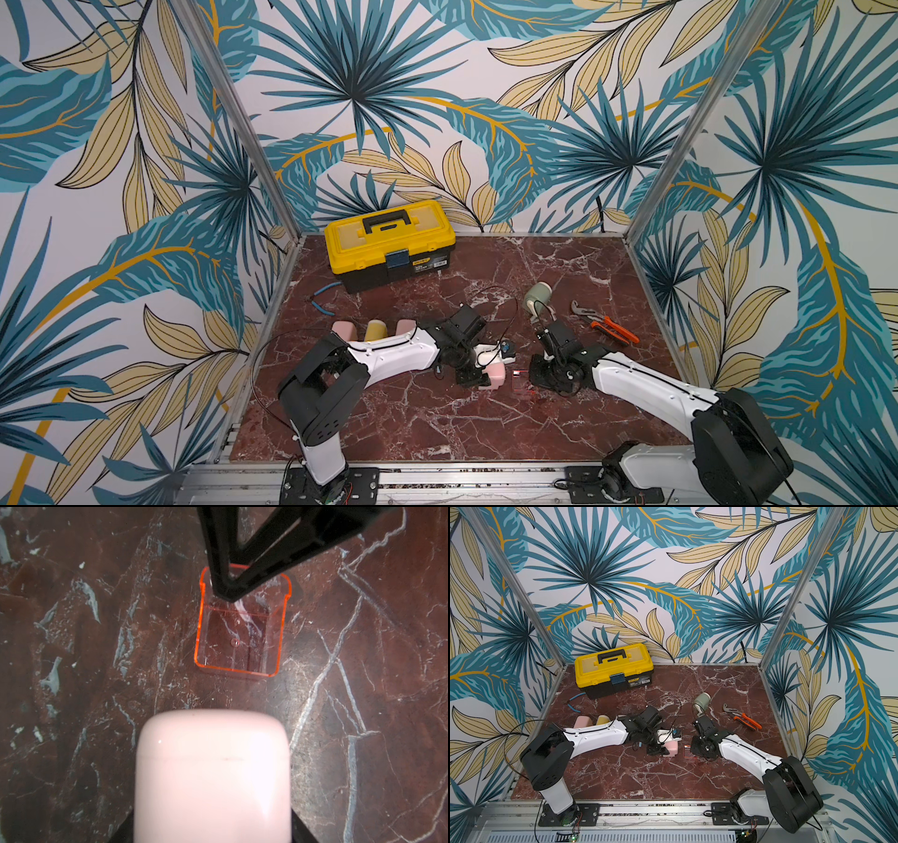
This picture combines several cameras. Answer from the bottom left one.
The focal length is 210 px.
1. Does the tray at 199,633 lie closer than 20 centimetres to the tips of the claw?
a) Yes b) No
a)
